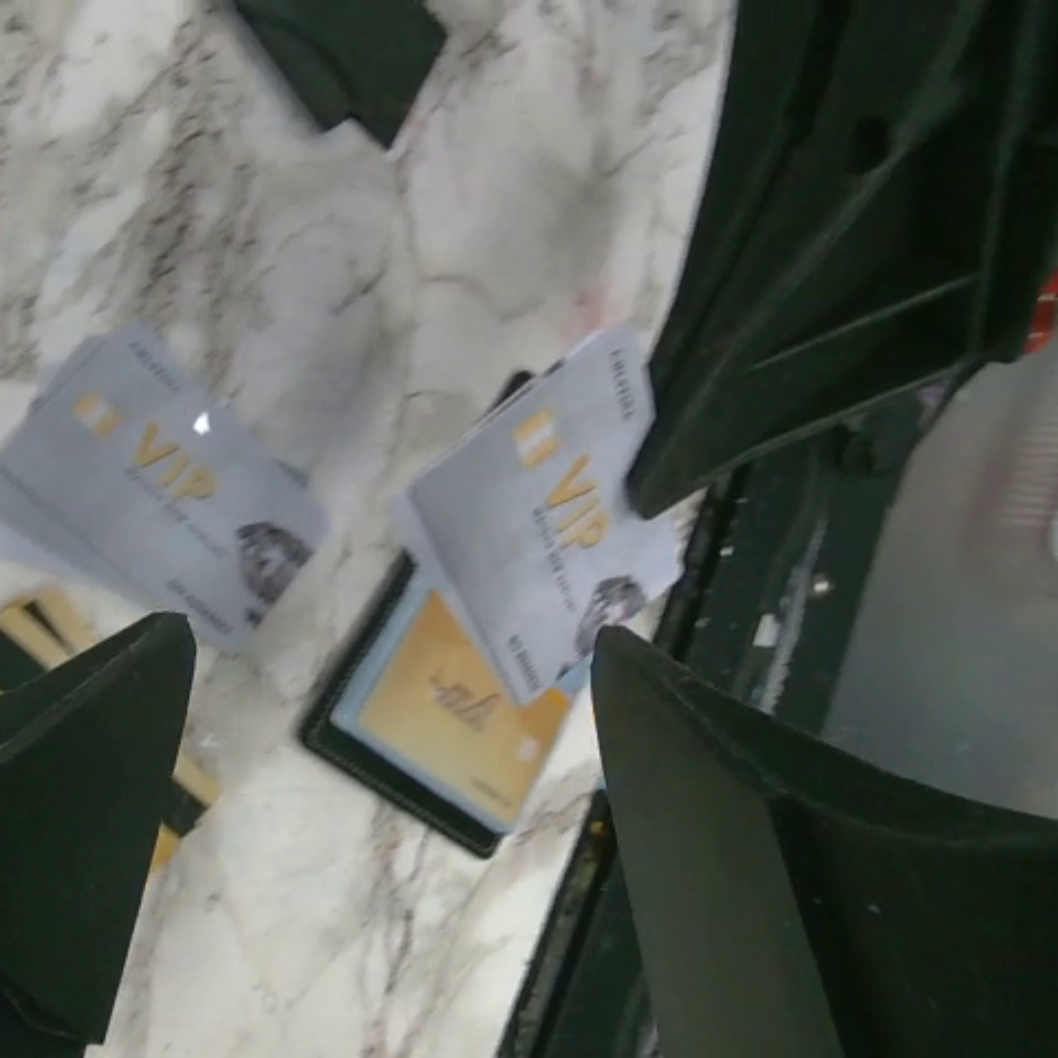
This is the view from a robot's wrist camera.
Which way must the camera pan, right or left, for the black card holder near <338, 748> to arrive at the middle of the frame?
left
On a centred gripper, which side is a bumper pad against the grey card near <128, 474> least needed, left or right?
right
